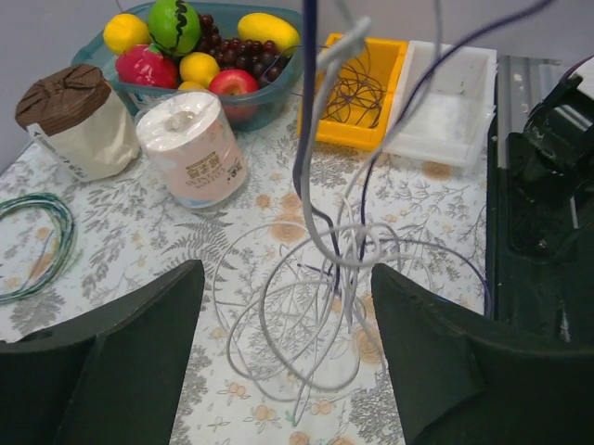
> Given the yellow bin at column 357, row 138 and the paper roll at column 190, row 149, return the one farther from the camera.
yellow bin
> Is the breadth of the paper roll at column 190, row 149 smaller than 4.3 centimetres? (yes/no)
No
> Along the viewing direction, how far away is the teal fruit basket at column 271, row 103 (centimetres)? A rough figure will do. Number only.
53
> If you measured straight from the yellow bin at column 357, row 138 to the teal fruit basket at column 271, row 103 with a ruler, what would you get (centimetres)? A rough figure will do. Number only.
14
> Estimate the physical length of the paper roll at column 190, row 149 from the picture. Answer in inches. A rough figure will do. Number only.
6
